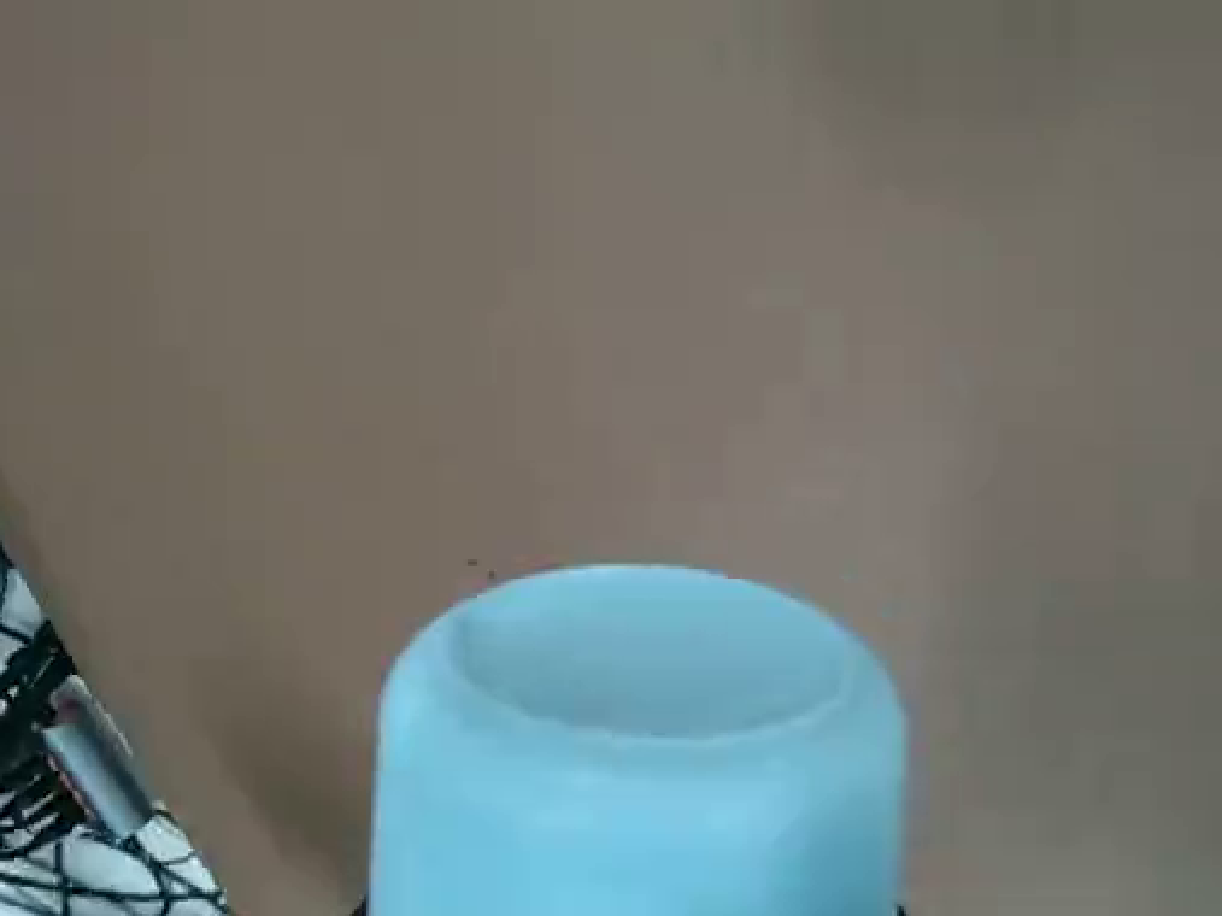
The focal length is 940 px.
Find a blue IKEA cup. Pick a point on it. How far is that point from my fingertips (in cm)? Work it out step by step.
Where the fingertips would meet: pixel (644, 895), depth: about 15.6 cm
Blue IKEA cup: pixel (637, 818), depth: about 8.9 cm
Forward = object depth - fingertip depth = 8.9 - 15.6 = -6.7 cm
Right of the fingertips: about 0.3 cm
Down from the fingertips: about -2.9 cm
Total distance = sqrt(forward^2 + right^2 + down^2) = sqrt((-6.7)^2 + 0.3^2 + (-2.9)^2) = 7.3 cm
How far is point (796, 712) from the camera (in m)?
0.10
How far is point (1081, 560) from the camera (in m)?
0.38
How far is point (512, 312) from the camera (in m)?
0.38
